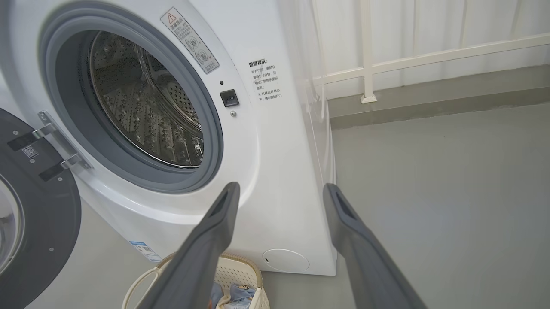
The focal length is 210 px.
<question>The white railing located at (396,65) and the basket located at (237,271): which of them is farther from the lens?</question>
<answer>the white railing</answer>
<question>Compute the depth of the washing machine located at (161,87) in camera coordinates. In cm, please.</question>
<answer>67 centimeters</answer>
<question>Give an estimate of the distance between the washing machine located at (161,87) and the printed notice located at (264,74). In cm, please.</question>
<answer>57 centimeters</answer>
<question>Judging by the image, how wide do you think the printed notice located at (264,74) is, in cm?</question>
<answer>3 centimeters</answer>
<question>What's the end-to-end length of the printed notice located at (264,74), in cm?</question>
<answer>5 centimeters</answer>
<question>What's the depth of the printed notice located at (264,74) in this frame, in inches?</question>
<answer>9 inches</answer>
